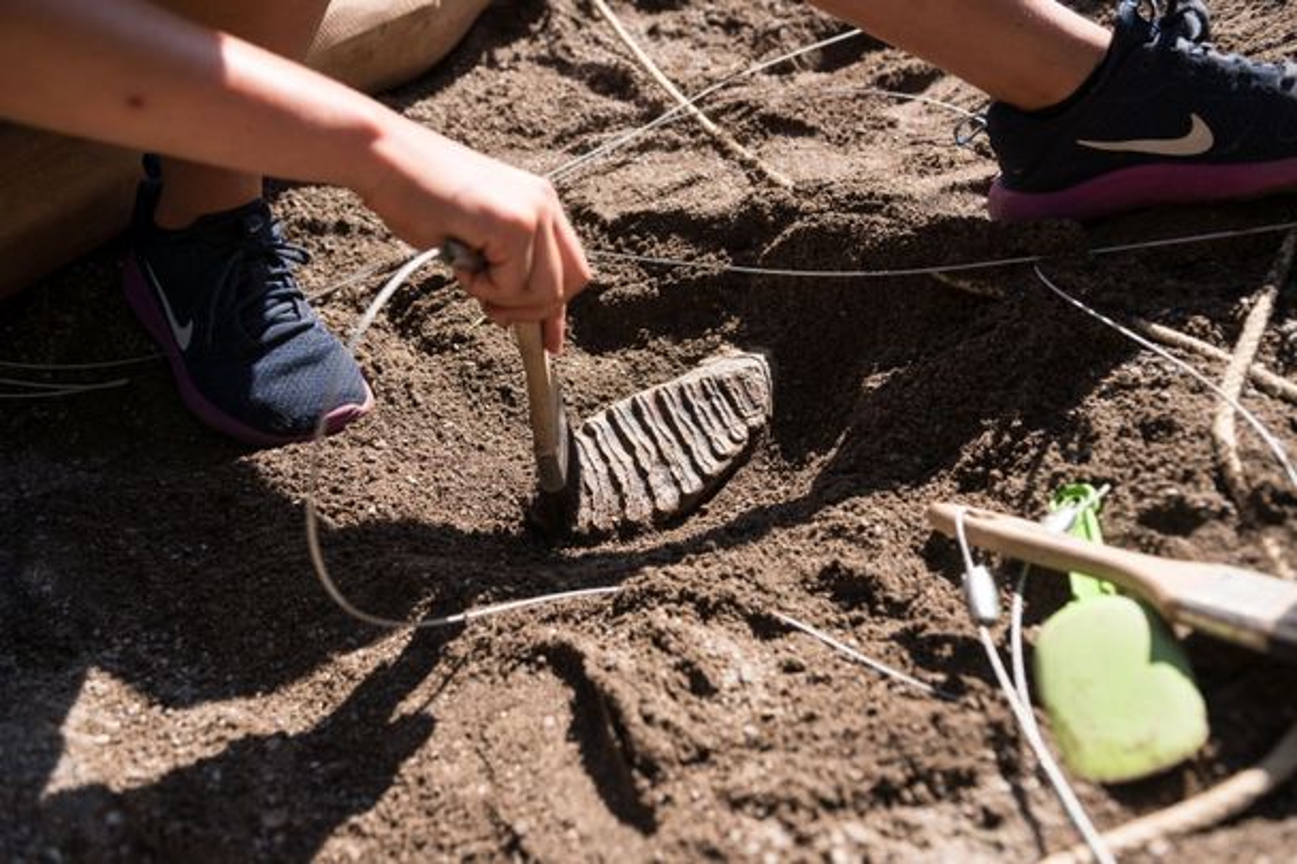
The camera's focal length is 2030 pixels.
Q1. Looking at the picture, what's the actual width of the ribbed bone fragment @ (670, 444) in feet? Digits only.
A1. 0.3

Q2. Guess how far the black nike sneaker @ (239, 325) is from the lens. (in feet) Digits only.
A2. 5.5

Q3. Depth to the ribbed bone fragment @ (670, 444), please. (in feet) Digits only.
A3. 5.5

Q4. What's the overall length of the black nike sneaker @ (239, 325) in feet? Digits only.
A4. 0.8

